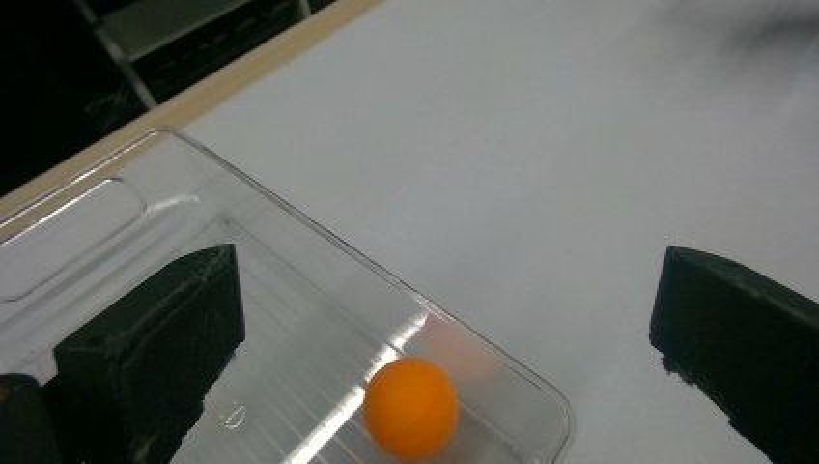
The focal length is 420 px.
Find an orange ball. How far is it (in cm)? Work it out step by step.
Position in the image: (410, 399)
Edge pixels: (364, 408), (456, 408)
Apparent span = 456 - 364 = 92 px
True span ≈ 3.8 cm
Distance from the camera = focal length · true span / apparent span = 420 · 3.8 / 92 = 17.3 cm
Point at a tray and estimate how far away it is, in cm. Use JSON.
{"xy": [161, 202], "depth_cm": 29.9}
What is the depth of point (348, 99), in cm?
37.5
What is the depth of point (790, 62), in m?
0.337
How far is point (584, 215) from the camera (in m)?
0.267
